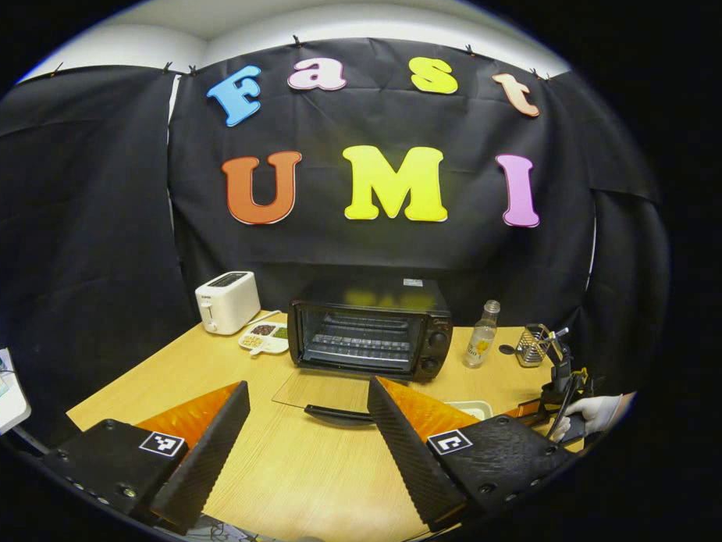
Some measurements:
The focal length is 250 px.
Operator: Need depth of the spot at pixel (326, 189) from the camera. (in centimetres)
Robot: Around 79.8 centimetres
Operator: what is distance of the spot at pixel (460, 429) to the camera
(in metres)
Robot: Around 0.075 metres
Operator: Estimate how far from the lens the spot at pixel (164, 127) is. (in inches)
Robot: Around 24.1 inches
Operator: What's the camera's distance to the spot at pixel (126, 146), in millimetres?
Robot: Around 486 millimetres
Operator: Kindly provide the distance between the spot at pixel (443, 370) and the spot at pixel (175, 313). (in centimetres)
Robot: Around 100.1 centimetres
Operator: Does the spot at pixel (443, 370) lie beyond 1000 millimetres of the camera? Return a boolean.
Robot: False
